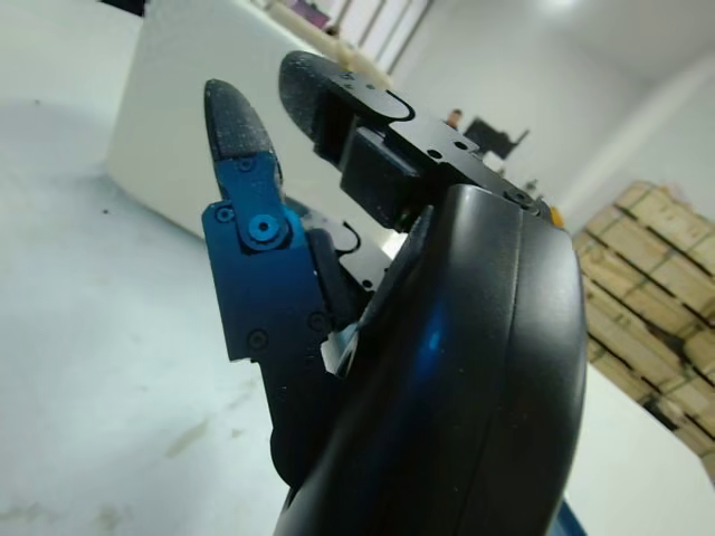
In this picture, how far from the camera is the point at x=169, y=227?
11.0 inches.
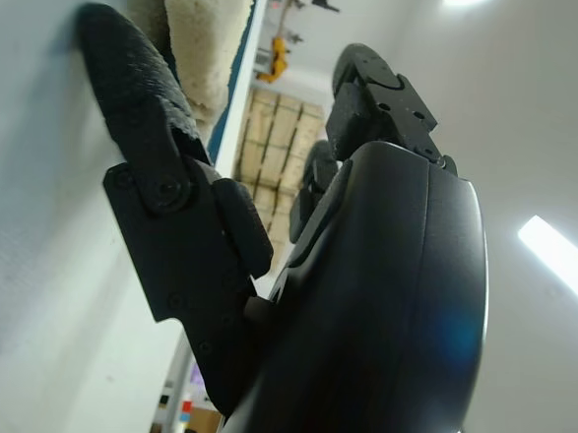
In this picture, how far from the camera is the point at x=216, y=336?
2.8 inches.
